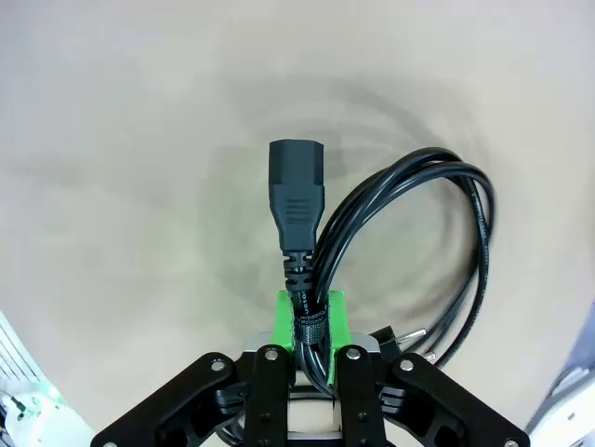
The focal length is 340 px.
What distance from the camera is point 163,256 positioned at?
0.608ft

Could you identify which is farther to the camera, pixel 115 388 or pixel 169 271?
pixel 115 388

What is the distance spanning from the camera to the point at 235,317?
8.28 inches

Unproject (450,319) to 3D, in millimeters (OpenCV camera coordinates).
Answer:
(118, 70, 238)

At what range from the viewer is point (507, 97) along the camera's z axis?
0.557 ft

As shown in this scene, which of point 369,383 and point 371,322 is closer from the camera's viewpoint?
point 369,383

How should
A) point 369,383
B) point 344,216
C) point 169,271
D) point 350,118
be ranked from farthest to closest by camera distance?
point 169,271 > point 350,118 > point 344,216 > point 369,383

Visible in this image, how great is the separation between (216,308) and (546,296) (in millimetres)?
292

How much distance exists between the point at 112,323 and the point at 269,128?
0.167m

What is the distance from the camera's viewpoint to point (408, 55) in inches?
6.09

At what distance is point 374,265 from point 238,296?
8.7 centimetres

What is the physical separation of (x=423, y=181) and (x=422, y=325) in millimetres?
137

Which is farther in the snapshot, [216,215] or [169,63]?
[216,215]

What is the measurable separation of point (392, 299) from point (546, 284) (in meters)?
0.164

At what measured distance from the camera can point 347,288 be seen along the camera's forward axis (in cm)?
21.2

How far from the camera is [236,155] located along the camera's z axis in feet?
0.548

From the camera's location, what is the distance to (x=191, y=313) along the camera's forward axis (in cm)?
20.5

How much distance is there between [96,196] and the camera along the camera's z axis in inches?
6.47

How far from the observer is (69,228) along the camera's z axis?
0.555ft

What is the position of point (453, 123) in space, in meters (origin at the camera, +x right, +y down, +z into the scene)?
(0.089, -0.062, 0.174)

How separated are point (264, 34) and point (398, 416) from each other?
0.170m

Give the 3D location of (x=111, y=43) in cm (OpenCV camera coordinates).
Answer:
(-9.5, -9.4, 13.2)

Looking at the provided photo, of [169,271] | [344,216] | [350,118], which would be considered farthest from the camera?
[169,271]
